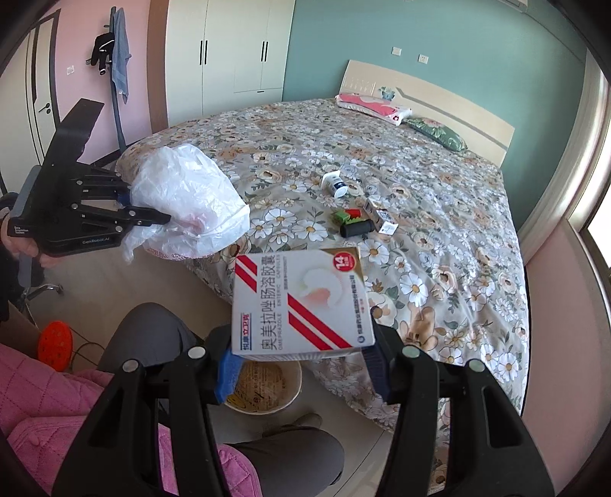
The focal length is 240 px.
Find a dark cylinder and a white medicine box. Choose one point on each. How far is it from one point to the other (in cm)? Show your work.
Dark cylinder: pixel (356, 228), depth ≈ 54.4 cm
White medicine box: pixel (301, 301), depth ≈ 8.8 cm
Gap in the image plane ≈ 14.6 cm
Depth gap = 54.4 - 8.8 = 45.6 cm
Distance = sqrt(gap in the image plane^2 + depth gap^2) = sqrt(14.6^2 + 45.6^2) = 47.9 cm
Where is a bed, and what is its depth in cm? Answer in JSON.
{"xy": [439, 245], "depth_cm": 58.3}
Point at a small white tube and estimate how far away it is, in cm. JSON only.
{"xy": [335, 184], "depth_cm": 65.9}
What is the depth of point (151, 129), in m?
2.043
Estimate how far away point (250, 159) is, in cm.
77.8
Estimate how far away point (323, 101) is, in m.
1.814
